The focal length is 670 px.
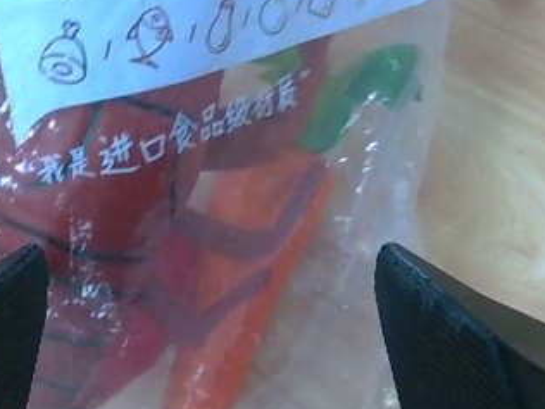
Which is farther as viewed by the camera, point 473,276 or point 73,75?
point 473,276

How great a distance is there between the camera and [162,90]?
0.482 feet

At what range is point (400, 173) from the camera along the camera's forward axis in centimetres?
27.8

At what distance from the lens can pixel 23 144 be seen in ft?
0.461

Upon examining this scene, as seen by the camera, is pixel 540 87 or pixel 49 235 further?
pixel 540 87

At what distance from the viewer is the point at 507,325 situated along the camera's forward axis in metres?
0.100

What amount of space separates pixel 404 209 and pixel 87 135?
168mm

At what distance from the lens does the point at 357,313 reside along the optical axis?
277 mm

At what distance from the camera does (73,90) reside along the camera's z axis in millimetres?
139

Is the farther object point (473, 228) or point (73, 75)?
point (473, 228)

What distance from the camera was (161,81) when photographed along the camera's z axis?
146 mm

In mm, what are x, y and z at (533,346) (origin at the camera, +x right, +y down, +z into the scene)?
(35, 19, 93)

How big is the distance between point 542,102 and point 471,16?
0.048m

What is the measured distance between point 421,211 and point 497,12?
3.65 inches

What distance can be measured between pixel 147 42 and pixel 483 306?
0.280 feet

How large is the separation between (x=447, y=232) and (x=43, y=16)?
0.633ft

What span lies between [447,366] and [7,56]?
0.339 ft

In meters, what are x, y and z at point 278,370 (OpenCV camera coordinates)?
(0.002, 0.066, 0.270)

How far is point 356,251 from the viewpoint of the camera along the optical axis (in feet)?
0.908

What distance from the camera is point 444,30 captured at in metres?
0.292

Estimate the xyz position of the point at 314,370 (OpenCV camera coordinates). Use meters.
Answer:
(0.016, 0.066, 0.272)
